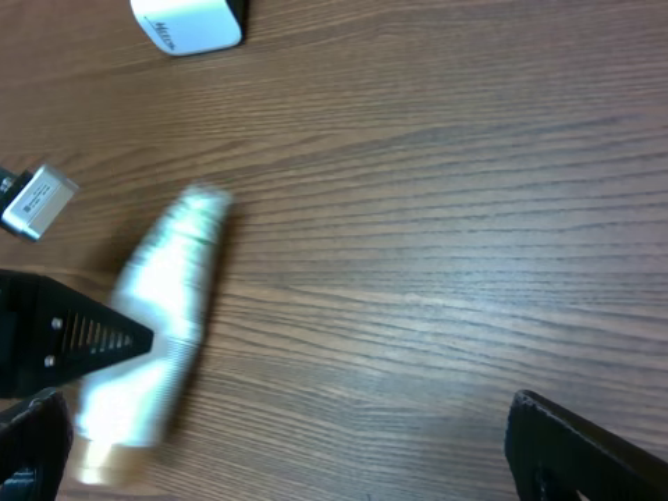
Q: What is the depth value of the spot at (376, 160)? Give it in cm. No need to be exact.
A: 34 cm
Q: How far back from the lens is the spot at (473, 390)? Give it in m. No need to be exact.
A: 0.29 m
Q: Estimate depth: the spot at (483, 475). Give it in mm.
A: 276 mm
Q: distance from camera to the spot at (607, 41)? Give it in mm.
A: 311 mm
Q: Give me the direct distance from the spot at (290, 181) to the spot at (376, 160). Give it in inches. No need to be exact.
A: 3 in
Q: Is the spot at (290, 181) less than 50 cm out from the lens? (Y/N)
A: Y
